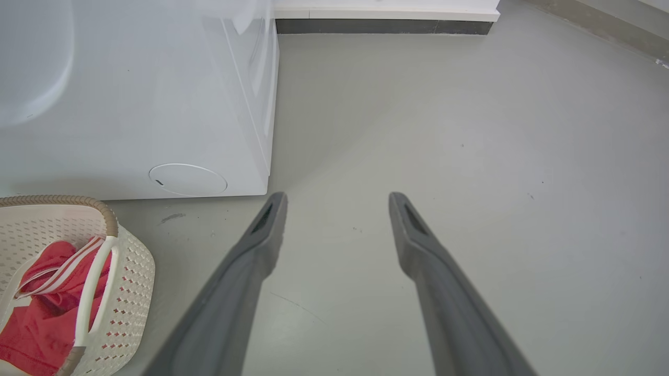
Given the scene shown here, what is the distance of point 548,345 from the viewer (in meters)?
0.388

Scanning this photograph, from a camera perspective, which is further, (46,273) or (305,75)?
(305,75)

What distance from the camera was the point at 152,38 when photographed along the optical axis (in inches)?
8.46

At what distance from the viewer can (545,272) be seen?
17.59 inches

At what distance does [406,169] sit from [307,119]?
0.264m

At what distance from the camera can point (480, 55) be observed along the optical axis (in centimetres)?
77.6

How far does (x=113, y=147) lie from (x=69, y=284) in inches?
7.99

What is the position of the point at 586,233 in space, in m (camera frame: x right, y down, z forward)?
(0.496, 0.097, 0.484)

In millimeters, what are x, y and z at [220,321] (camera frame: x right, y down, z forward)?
(-27, 33, 61)

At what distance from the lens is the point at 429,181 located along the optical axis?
541mm

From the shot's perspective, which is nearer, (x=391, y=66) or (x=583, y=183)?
(x=583, y=183)

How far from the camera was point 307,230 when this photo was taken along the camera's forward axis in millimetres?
481

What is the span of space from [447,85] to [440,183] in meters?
0.324

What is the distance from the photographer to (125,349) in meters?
0.323

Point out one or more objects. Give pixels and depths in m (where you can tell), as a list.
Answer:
- white wall (386,7)
- dark grey skirting strip (382,26): 0.798 m

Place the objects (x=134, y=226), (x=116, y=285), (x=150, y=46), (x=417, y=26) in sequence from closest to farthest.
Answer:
1. (x=150, y=46)
2. (x=116, y=285)
3. (x=134, y=226)
4. (x=417, y=26)

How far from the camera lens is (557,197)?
526 millimetres

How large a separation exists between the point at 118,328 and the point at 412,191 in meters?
0.507
